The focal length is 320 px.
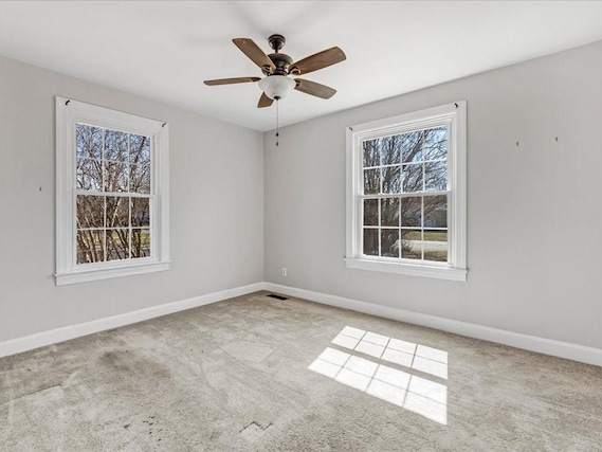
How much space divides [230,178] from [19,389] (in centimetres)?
331

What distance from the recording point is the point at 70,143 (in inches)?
121

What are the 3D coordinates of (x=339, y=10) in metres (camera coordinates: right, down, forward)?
(0.26, -1.50, 2.21)

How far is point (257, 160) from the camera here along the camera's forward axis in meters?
5.17

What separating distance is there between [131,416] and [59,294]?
1.82 m

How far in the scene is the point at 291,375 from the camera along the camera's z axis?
8.07ft

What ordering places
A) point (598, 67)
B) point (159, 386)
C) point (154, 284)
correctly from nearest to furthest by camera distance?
point (159, 386) → point (598, 67) → point (154, 284)

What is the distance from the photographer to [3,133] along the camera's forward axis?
2.69m

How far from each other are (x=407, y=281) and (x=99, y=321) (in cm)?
346

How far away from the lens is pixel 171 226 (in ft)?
13.1

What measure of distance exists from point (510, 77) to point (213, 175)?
11.8 ft

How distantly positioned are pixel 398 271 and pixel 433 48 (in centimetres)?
231

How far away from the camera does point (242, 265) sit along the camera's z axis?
4942mm

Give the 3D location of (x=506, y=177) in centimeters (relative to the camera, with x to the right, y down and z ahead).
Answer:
(195, -46, 310)

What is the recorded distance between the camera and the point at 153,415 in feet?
6.31

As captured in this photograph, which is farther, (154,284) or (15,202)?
(154,284)

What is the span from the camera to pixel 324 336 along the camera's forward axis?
3.26m

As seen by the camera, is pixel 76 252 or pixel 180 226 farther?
pixel 180 226

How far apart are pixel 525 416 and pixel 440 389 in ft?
1.58

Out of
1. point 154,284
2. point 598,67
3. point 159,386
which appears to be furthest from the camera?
point 154,284

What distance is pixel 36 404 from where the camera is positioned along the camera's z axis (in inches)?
78.2

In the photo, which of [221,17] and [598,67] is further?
[598,67]

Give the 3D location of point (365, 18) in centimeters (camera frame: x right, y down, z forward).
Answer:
(46, -150, 231)
